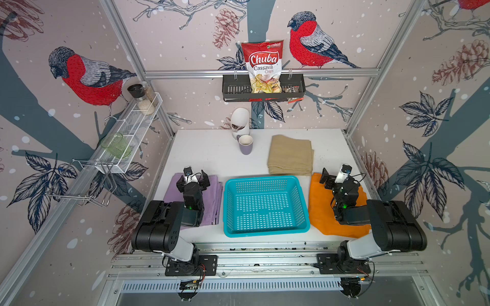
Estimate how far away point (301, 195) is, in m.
0.84
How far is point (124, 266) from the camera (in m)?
0.76
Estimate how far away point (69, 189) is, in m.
0.57
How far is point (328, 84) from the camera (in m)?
1.04
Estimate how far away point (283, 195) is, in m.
0.95
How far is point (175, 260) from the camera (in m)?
0.58
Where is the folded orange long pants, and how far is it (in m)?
(322, 214), 0.861 m
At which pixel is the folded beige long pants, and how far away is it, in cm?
(287, 156), 108.1 cm
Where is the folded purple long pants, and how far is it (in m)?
(213, 196), 0.915 m
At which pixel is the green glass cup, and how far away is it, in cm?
(115, 143), 72.3 cm
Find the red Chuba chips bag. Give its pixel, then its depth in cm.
(263, 60), 81.5 cm
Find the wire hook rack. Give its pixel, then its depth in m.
(95, 181), 0.689 m
